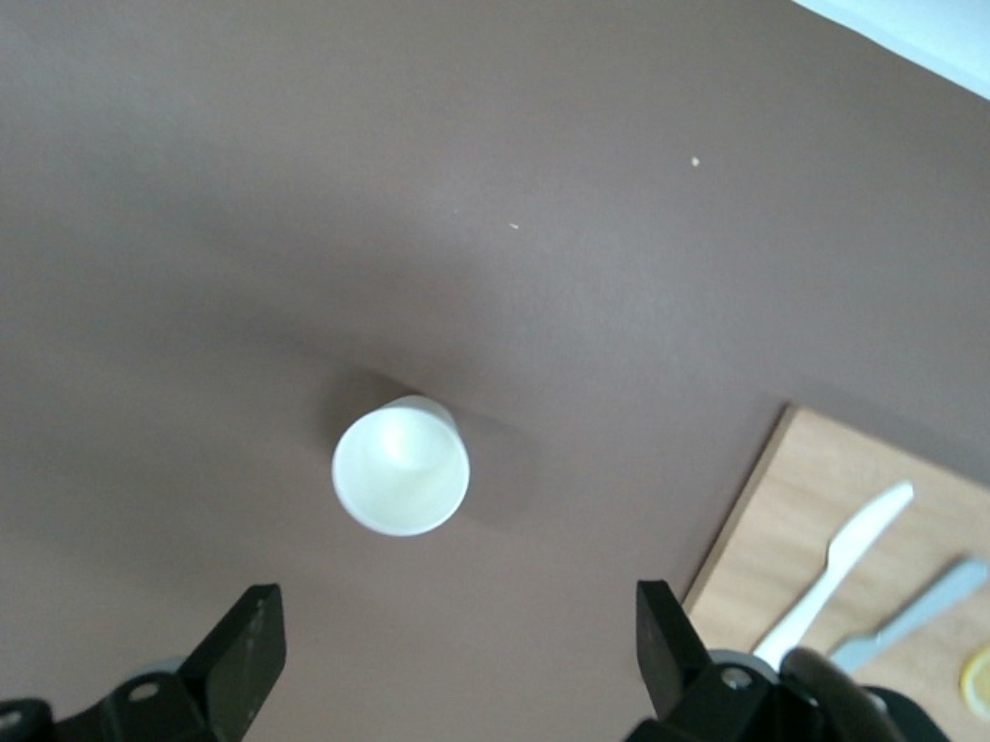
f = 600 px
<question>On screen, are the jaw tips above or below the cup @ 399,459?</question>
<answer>below</answer>
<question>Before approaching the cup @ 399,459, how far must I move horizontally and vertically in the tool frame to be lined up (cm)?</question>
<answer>left: 5.5 and down: 2.9</answer>
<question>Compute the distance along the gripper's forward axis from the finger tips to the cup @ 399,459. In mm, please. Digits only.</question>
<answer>251</answer>
